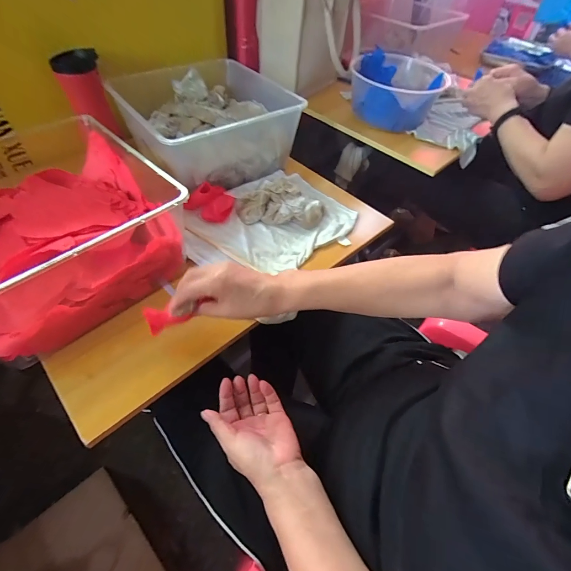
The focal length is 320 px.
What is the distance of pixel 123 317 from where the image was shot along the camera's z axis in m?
0.451

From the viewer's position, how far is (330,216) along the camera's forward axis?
0.613 m

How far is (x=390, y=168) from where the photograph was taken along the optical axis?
3.267 feet

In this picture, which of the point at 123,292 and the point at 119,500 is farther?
the point at 119,500

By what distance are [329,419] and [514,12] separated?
2365 mm

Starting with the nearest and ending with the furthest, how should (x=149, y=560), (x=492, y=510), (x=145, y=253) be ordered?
(x=492, y=510) → (x=145, y=253) → (x=149, y=560)

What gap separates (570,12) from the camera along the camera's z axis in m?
1.611

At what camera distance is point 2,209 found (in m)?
0.463

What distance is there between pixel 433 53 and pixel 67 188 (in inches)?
55.62

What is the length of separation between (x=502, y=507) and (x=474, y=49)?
1770 mm

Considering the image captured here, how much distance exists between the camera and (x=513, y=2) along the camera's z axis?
65.79 inches

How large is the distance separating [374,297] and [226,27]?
2.792 ft

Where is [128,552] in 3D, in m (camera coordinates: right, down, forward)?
(-0.274, 0.467, 0.554)

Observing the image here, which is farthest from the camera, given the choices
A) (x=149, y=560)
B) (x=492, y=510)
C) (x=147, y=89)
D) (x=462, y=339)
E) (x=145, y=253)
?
(x=147, y=89)

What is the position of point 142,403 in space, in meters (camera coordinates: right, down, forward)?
(-0.176, 0.146, 0.391)

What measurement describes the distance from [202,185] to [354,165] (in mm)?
611

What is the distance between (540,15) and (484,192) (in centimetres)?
158.9

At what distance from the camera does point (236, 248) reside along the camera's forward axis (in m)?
0.548

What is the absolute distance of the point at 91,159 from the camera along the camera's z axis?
53.2cm

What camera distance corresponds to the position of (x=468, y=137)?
75.1 cm

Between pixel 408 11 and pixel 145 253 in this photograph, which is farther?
pixel 408 11

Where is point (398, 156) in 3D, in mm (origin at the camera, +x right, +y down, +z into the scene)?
(253, -289, 707)

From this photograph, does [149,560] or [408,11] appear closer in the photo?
[149,560]
